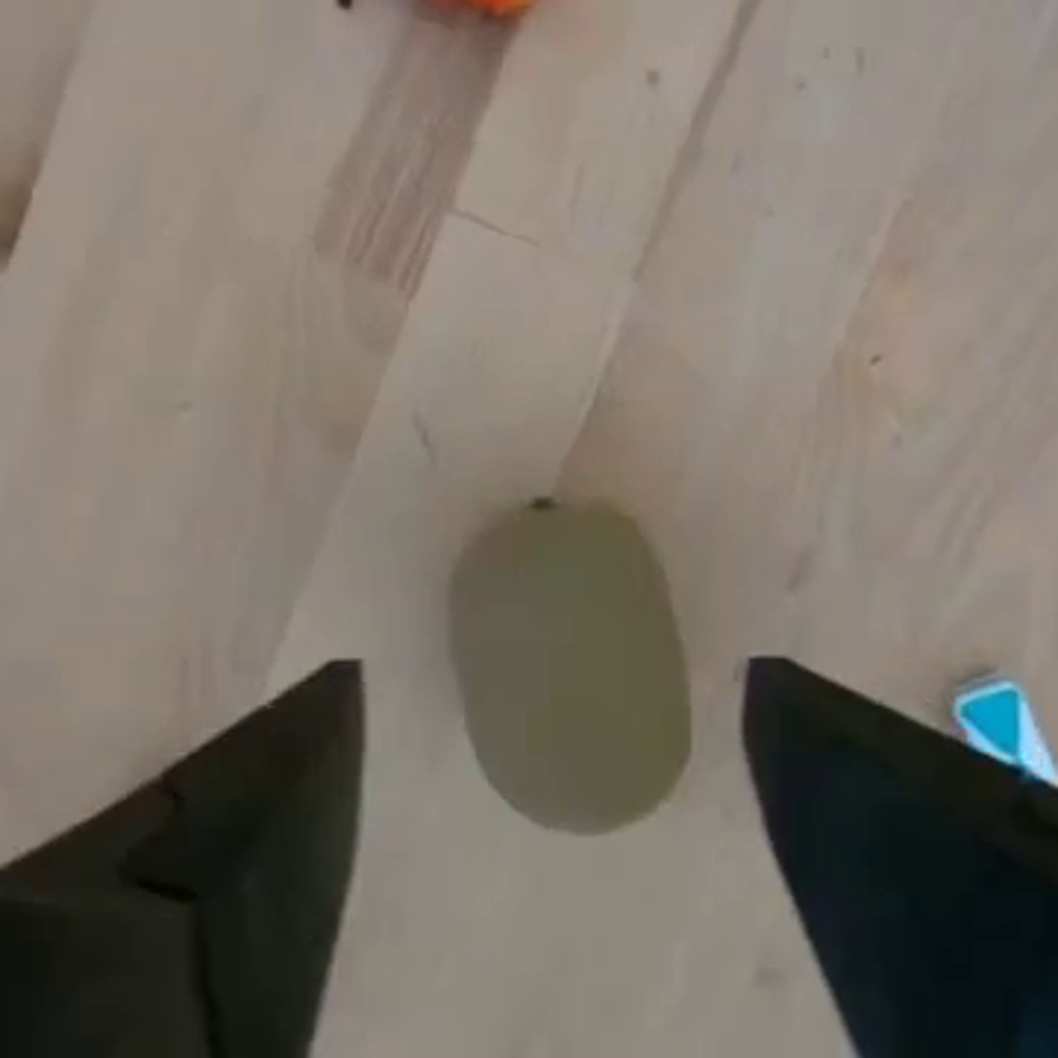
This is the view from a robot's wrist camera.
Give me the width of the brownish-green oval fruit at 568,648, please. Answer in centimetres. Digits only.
4.7
